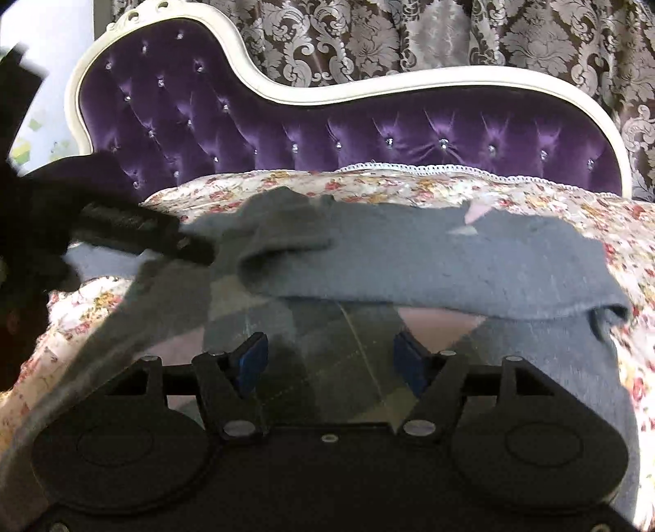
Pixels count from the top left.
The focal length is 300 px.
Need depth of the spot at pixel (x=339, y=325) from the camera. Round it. The depth is 17 centimetres.
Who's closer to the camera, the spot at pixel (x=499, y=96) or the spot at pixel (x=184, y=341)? The spot at pixel (x=184, y=341), I think.
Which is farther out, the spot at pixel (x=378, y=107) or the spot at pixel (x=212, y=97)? The spot at pixel (x=212, y=97), it's more distant.
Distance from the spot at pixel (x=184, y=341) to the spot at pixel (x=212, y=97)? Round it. Best guess: 57 centimetres.
